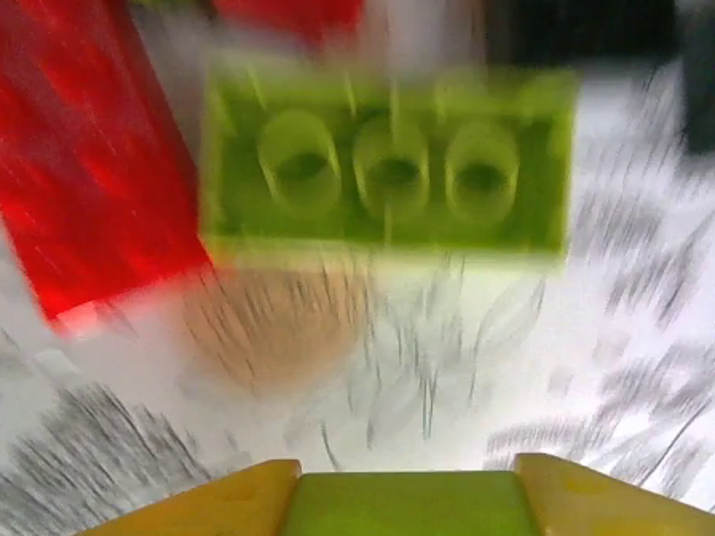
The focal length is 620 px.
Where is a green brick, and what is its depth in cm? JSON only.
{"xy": [450, 165], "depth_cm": 11.2}
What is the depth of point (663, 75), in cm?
13.4
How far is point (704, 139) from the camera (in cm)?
12.9
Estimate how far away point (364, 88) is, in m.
0.109
